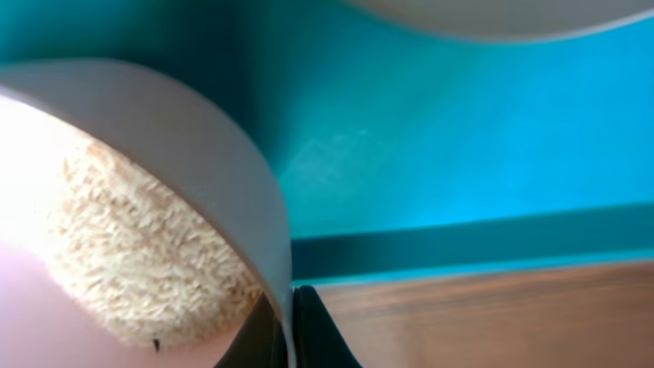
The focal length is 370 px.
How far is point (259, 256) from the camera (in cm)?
8.3
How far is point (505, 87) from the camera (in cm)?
12.2
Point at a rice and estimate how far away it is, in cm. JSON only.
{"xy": [136, 255], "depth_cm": 13.1}
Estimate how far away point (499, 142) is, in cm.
13.4
